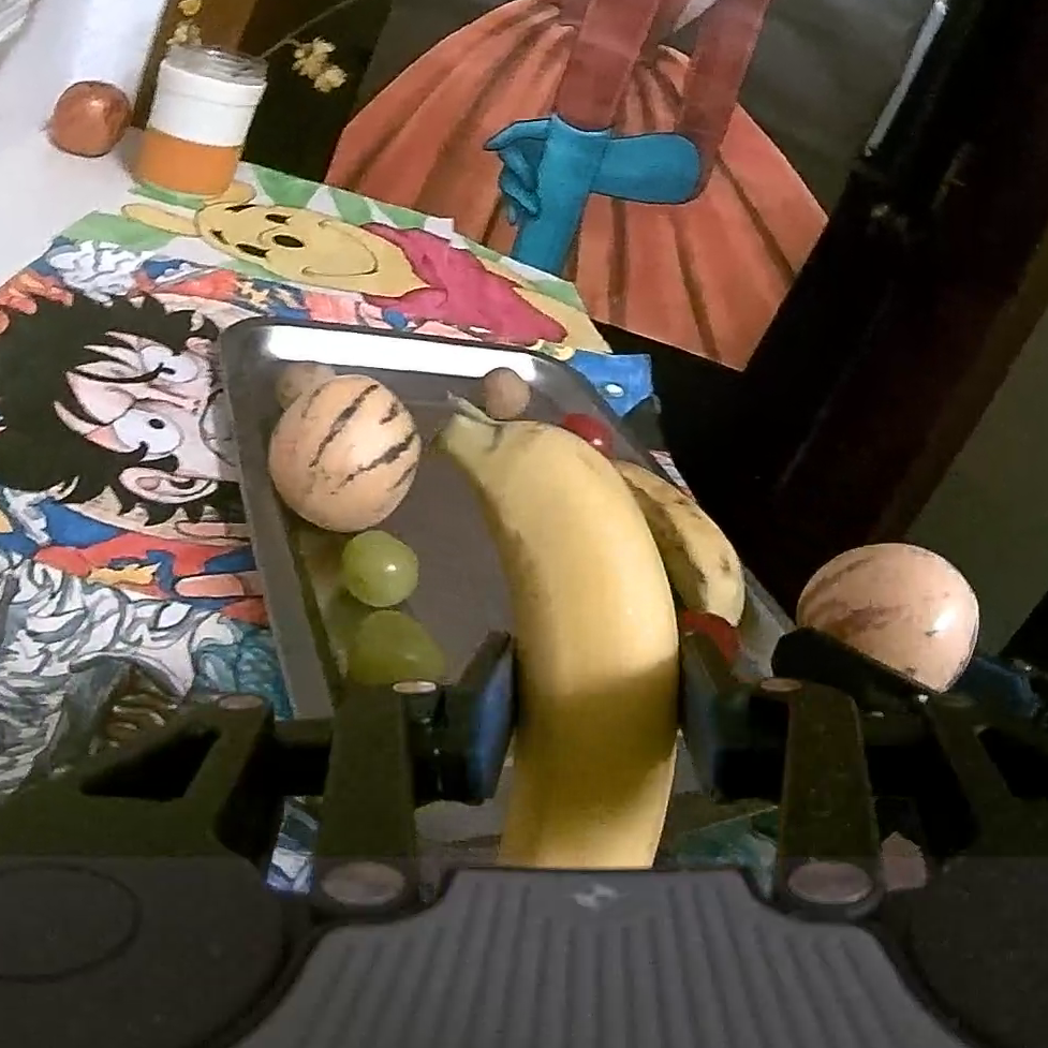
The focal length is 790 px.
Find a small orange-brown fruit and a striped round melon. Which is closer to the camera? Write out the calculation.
Small orange-brown fruit: pixel (91, 116), depth ≈ 47.9 cm
Striped round melon: pixel (345, 457), depth ≈ 25.4 cm
Depths: 25.4 < 47.9
Closer to the camera: striped round melon
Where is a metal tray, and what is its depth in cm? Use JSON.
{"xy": [268, 468], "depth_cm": 27.1}
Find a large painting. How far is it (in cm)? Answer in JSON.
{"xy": [644, 39], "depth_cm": 82.5}
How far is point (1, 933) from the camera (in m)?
0.04
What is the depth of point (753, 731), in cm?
10.0
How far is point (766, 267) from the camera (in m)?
1.01
